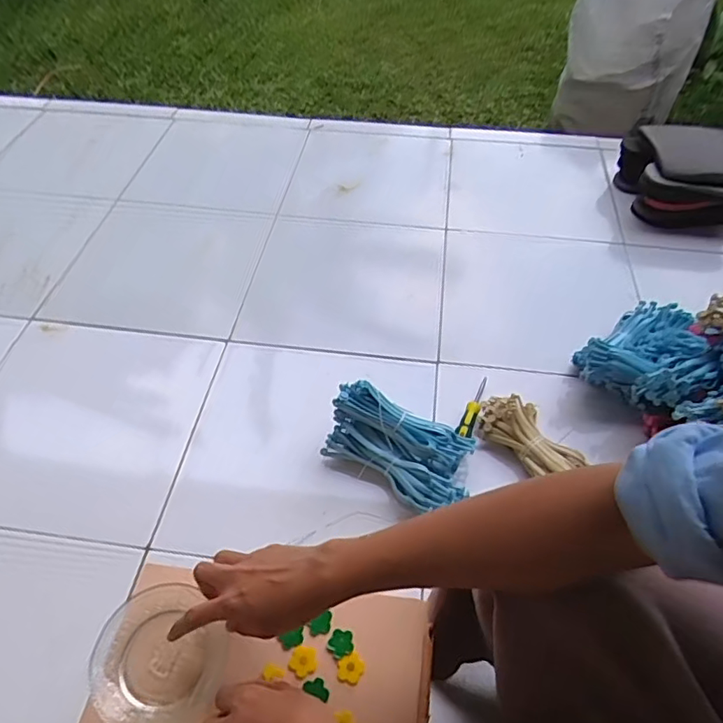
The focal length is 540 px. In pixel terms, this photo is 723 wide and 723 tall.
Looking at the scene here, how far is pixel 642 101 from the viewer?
159.6 centimetres

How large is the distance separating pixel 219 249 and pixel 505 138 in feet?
2.657

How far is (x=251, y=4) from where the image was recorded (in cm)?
242.4

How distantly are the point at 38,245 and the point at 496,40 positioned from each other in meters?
1.913

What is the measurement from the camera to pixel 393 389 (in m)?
1.007

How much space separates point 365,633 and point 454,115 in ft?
6.138

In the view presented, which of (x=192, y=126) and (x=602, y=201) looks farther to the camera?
(x=192, y=126)

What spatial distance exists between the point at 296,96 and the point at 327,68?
0.177 m

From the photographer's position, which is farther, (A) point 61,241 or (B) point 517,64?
(B) point 517,64

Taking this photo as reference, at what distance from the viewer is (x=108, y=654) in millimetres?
463

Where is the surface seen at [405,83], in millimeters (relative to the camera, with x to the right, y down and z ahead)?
(168, -1049, 2034)

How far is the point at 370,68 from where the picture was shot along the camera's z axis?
2086 millimetres

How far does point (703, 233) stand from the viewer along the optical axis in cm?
113.4

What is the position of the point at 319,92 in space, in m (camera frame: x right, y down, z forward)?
(-0.157, -0.995, 1.995)

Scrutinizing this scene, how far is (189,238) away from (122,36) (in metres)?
1.363

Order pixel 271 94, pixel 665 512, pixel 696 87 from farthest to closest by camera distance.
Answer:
pixel 271 94 → pixel 696 87 → pixel 665 512

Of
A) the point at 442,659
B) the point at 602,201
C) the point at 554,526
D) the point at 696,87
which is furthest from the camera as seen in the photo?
the point at 696,87

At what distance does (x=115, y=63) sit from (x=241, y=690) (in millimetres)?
2352

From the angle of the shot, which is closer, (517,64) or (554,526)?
(554,526)

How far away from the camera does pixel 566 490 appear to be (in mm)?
334

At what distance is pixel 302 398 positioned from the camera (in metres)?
1.020

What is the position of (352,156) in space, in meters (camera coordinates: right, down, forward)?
(-0.025, -0.551, 1.447)

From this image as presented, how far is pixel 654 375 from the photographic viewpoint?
0.788 metres
